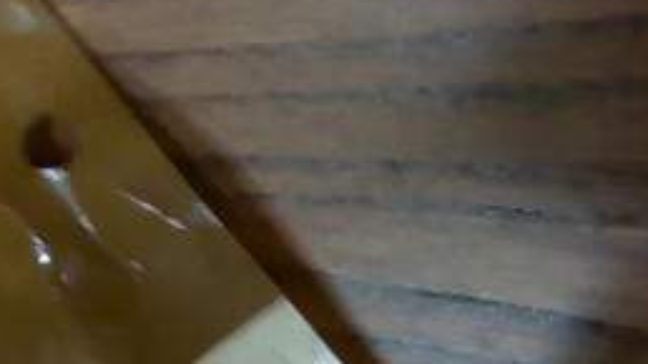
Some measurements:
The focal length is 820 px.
[INFO] depth to the spot at pixel <207, 197>: 4.3 inches.
[INFO] sensor-to-spot at pixel <227, 322> distance: 4.3 inches.
[INFO] the spot at pixel <156, 212> camera depth: 4.2 inches.
[INFO] depth to the spot at pixel <581, 86>: 3.7 inches.
[INFO] the spot at pixel <151, 360> range from camera: 4.3 inches.
[INFO] dist the spot at pixel <156, 212> to the spot at pixel <332, 131>: 1.0 inches.
[INFO] the spot at pixel <370, 1> depth: 3.8 inches.
